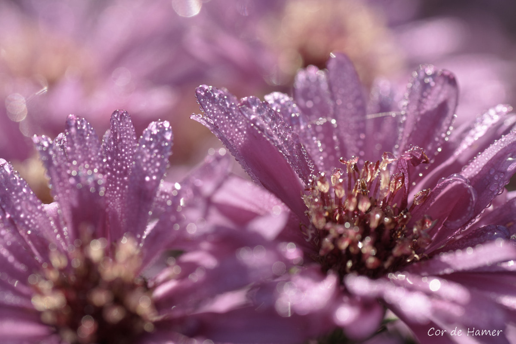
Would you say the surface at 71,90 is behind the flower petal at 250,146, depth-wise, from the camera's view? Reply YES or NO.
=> YES
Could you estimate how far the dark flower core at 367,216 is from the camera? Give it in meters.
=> Depth: 0.063 meters.
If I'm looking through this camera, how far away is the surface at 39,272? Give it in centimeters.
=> Estimated at 5.9 centimeters.
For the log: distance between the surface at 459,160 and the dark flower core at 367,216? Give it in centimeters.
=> Around 0.9 centimeters.
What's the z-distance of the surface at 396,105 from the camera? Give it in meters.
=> Somewhere near 0.070 meters.
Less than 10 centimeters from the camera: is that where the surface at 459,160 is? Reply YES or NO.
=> YES
